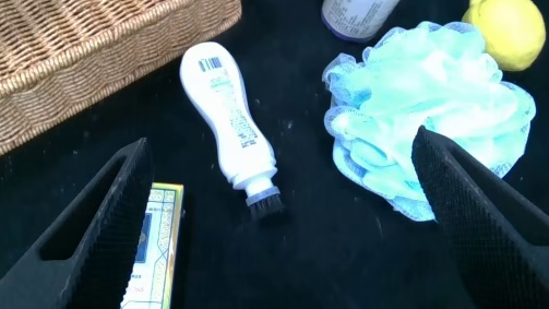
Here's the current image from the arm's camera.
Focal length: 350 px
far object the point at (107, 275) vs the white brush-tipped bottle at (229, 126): the white brush-tipped bottle at (229, 126)
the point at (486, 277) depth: 8.8 cm
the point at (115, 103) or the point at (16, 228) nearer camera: the point at (16, 228)
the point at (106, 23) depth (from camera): 30.2 cm
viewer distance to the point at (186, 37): 30.1 cm
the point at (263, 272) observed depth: 26.6 cm
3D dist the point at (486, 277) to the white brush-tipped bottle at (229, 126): 20.5 cm
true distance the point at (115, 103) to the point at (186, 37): 8.2 cm
